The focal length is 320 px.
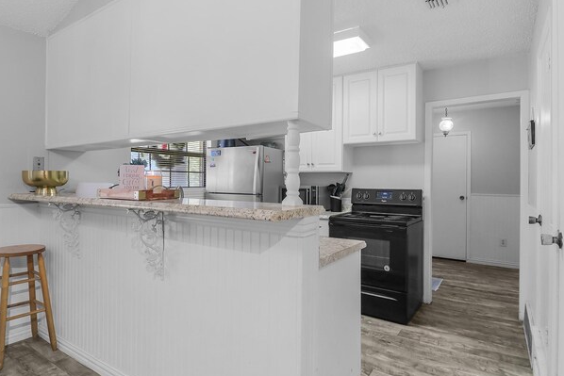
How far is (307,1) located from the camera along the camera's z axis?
1.24 m

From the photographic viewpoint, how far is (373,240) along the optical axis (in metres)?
3.04

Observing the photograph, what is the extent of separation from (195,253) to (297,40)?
107 cm

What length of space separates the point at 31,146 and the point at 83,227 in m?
0.84

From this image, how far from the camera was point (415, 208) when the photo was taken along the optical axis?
11.0 ft

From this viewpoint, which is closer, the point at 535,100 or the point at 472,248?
the point at 535,100

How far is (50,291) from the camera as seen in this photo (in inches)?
99.3

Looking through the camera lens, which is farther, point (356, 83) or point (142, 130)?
point (356, 83)

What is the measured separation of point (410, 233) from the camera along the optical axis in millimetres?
2979

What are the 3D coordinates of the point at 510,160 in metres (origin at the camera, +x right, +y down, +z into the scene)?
(3.47, -0.42, 4.84)

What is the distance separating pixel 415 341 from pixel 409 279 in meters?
0.55

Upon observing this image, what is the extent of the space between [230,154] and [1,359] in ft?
8.38

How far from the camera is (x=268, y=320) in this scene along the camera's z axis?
52.8 inches

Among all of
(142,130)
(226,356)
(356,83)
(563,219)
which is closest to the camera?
(563,219)

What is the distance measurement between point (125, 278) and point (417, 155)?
117 inches

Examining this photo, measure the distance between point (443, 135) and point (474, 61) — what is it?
2325mm

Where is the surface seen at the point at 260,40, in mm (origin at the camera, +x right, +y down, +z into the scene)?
(-84, -589, 1292)

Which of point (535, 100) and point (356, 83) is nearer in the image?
point (535, 100)

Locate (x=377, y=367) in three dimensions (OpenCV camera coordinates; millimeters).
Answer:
(650, 1214, 2202)

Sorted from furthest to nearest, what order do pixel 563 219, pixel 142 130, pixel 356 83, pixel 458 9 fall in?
pixel 356 83 → pixel 458 9 → pixel 142 130 → pixel 563 219

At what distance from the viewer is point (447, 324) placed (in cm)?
288

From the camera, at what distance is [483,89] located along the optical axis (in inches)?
124

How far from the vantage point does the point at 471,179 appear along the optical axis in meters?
5.16
